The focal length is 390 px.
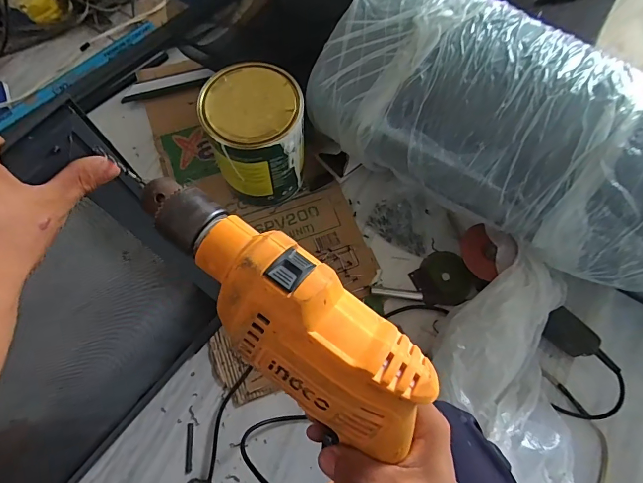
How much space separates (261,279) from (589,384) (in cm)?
71.9

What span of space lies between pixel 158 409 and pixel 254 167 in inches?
17.41

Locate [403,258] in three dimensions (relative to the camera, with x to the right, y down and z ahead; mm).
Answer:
(160, 34, 760)

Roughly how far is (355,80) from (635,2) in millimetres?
944

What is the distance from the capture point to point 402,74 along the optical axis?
1.941 feet

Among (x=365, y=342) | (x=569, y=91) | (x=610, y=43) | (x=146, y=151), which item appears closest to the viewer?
(x=365, y=342)

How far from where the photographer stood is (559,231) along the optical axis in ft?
1.997

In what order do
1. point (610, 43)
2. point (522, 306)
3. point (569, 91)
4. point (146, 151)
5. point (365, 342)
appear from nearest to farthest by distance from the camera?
point (365, 342) < point (569, 91) < point (522, 306) < point (146, 151) < point (610, 43)

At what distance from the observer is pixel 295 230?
0.769 m

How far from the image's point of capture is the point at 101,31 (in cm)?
94.7

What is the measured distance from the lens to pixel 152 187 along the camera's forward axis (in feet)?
0.854

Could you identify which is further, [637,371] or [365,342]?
[637,371]

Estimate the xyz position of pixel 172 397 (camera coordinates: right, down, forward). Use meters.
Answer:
(-0.255, 0.268, 0.661)

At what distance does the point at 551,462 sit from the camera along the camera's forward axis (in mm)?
559

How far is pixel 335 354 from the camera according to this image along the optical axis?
223mm

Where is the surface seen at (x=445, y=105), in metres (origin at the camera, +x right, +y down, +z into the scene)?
(0.185, -0.201, 0.587)

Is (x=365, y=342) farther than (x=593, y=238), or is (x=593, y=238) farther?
(x=593, y=238)

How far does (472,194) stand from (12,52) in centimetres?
103.6

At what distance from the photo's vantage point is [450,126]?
59.6cm

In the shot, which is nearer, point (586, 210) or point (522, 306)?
point (586, 210)

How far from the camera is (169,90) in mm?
868

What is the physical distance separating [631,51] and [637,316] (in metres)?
0.661

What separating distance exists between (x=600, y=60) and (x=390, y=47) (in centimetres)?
31.3
